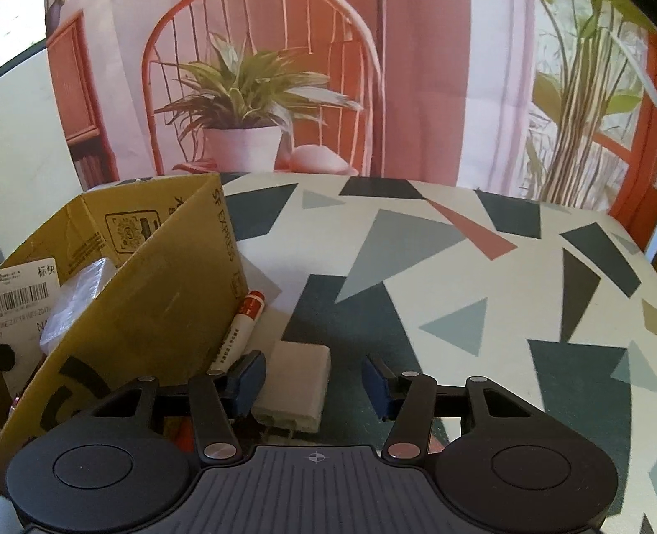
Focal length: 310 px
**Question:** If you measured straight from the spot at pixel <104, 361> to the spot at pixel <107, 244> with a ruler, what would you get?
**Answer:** In the real scene, the spot at pixel <104, 361> and the spot at pixel <107, 244> are separated by 19 cm, point to point.

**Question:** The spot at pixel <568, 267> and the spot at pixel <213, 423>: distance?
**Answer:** The estimated distance from the spot at pixel <213, 423> to the spot at pixel <568, 267> is 36 cm.

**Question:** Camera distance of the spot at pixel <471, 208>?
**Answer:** The estimated depth of the spot at pixel <471, 208> from the camera is 37 cm.

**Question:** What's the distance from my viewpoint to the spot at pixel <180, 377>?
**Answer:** Looking through the camera, the spot at pixel <180, 377> is about 15 cm away.

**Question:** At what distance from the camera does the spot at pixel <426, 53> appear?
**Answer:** Relative to the camera, the spot at pixel <426, 53> sits at a depth of 32 cm.

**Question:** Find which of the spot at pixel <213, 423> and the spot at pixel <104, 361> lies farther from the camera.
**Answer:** As for the spot at pixel <213, 423> and the spot at pixel <104, 361>, the farther away is the spot at pixel <104, 361>.

